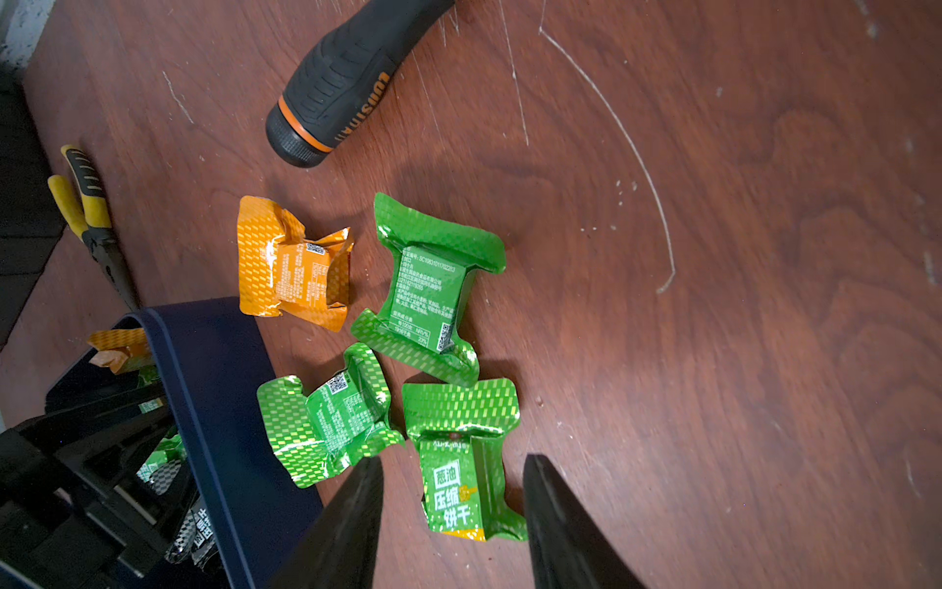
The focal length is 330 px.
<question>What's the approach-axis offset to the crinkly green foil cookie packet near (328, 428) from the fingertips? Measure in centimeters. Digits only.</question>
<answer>7.2</answer>
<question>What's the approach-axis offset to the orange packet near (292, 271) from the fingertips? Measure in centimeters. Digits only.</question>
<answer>10.8</answer>
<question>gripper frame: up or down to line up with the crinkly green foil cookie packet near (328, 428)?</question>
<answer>down</answer>
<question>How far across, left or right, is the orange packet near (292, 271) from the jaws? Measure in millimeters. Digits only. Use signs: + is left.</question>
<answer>+95</answer>
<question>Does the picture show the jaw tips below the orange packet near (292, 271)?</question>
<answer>yes</answer>
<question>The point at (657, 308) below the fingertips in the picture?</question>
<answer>no</answer>
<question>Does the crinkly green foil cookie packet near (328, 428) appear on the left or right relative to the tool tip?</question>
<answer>left</answer>
